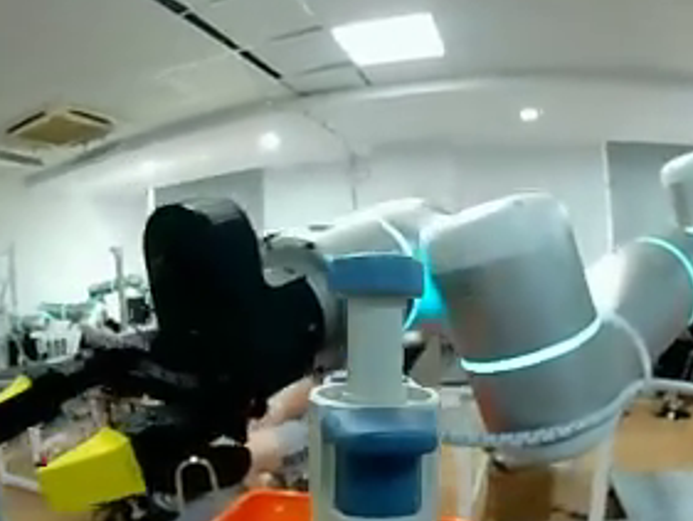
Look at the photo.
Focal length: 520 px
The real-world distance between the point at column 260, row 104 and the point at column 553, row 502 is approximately 351cm.
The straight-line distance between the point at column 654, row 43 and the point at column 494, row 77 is 121cm.
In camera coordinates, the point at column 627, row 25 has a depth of 263cm.
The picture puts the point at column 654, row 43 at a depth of 279cm.
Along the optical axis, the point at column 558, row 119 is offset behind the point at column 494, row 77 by 74cm.
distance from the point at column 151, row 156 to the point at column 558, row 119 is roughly 379cm
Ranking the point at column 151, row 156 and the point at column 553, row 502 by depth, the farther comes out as the point at column 151, row 156.
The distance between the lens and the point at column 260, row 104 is 409cm.
